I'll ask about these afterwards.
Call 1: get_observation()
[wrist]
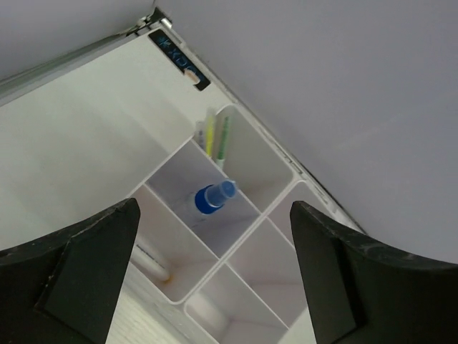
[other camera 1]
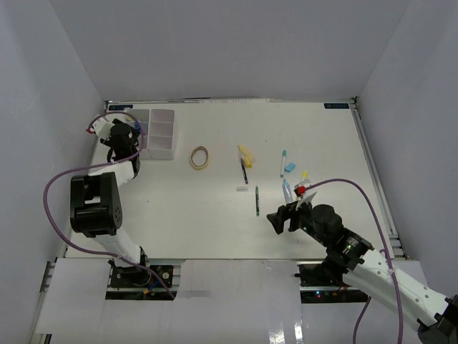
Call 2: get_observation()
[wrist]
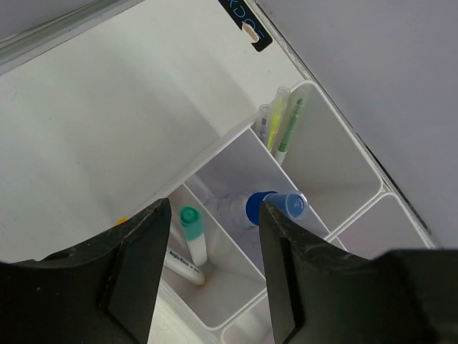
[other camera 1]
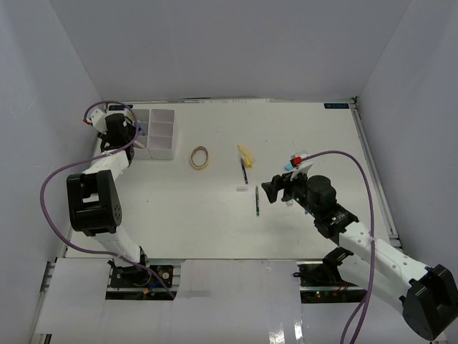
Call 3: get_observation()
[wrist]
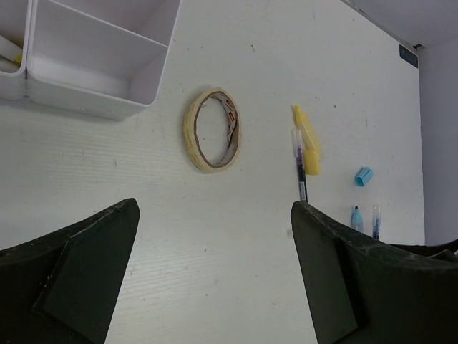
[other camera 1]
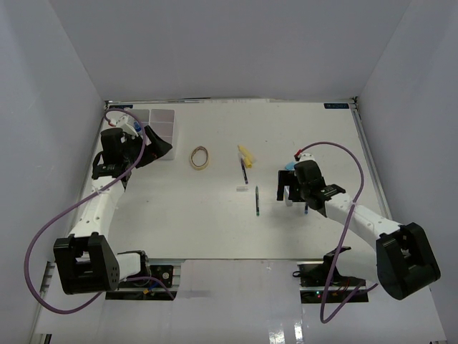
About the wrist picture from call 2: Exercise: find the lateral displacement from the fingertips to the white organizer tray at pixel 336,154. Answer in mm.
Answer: About 88 mm right, I think.
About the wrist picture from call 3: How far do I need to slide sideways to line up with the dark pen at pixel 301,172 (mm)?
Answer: That's 127 mm right.
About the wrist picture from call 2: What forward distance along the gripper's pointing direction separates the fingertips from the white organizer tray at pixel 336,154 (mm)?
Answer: The white organizer tray at pixel 336,154: 60 mm.
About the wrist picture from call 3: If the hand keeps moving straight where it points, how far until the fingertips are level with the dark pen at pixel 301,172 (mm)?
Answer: That'd be 206 mm.
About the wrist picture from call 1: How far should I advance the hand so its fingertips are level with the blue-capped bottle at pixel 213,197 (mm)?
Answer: Close to 49 mm.
